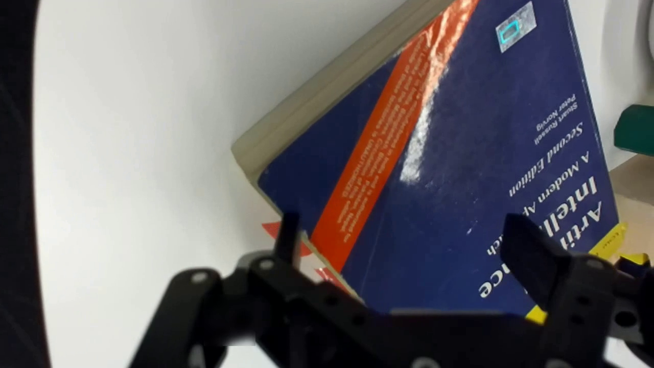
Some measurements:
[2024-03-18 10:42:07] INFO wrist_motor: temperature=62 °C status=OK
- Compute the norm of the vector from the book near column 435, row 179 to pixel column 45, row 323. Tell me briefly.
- Close to 20.7 cm.
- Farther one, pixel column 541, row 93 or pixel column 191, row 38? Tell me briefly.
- I'd go with pixel column 541, row 93.
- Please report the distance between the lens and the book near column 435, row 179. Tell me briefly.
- 19.3 cm from the camera.
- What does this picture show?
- A thick blue textbook with an orange-red stripe lies on a white surface, with your black gripper in front of it.
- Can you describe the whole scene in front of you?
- Your dark gripper reaches in from the bottom of the view, over a white surface where a thick blue book lies at an angle. The book has an orange-red band and white lettering, and light glints off its glossy cover. A dark green object and some yellow items are partly visible at the right, and the left edge of the view is dark.
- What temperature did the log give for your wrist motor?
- 62 °C
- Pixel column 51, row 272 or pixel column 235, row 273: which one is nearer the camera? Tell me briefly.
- Pixel column 235, row 273 sits closer.
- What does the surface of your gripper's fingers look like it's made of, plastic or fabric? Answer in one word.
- Plastic
